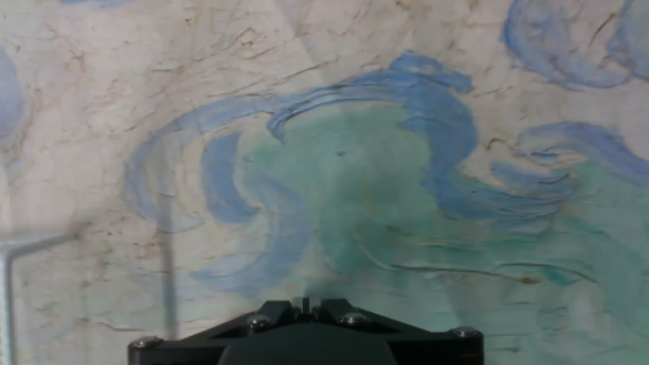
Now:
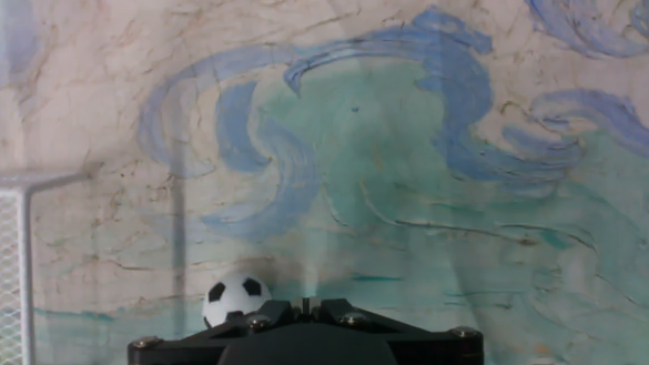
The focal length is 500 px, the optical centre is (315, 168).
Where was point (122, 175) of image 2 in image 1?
[109, 234]
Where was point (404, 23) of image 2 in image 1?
[382, 68]
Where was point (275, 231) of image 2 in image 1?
[267, 283]
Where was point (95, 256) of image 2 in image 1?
[86, 319]
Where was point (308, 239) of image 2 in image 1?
[301, 289]
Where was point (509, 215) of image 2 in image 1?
[507, 253]
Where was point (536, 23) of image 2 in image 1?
[514, 60]
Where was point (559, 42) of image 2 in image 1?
[539, 76]
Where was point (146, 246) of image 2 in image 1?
[135, 307]
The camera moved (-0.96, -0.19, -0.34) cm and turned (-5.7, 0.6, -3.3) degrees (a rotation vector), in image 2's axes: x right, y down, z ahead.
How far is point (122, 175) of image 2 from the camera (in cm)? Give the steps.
Match in image 1: (109, 234)
Lens distortion: small
Corrected for the turn = (109, 234) rotated by (5.7, -0.6, 3.3) degrees = (102, 172)
Parallax in x = 102 − 122 = -20 px
Pixels from centre = 102 − 315 = -213 px
Depth = (focal length × move right − pixels from centre × move ahead) ÷ parallax = (500 × (-0.96) − (-213) × (-0.34)) ÷ (-20) = (-480 − 72.42) ÷ (-20) = -552.42 ÷ (-20) = 27.6 cm
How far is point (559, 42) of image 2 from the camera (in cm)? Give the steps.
Match in image 1: (539, 76)
Lens distortion: small
Corrected for the turn = (539, 76) rotated by (5.7, -0.6, 3.3) degrees = (544, 37)
Parallax in x = 544 − 559 = -15 px
Pixels from centre = 544 − 315 = 229 px
Depth = (focal length × move right − pixels from centre × move ahead) ÷ parallax = (500 × (-0.96) − 229 × (-0.34)) ÷ (-15) = (-480 − (-77.86)) ÷ (-15) = -402.14 ÷ (-15) = 26.8 cm
